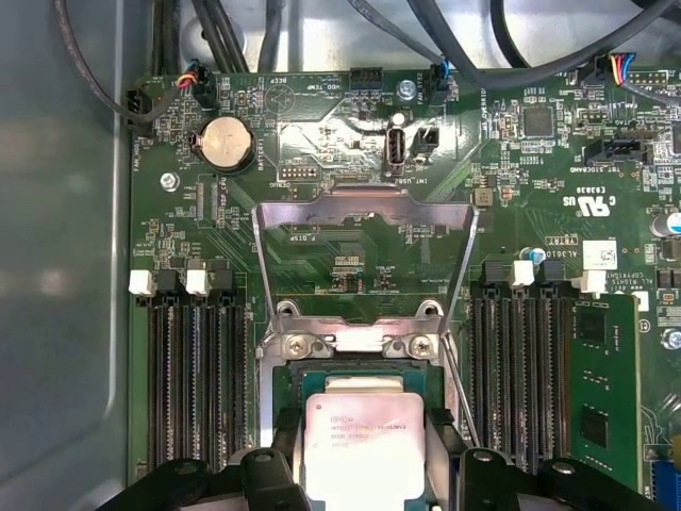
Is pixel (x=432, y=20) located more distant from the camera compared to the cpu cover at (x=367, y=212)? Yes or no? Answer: no
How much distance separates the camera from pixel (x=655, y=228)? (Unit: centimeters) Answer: About 16.2 cm from the camera.
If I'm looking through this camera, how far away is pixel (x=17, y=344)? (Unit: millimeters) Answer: Around 114 mm.
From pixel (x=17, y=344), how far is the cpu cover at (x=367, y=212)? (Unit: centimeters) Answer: It's about 11.7 cm.
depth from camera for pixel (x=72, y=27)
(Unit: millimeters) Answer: Roughly 137 mm.
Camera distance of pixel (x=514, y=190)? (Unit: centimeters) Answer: Its depth is about 16.5 cm.
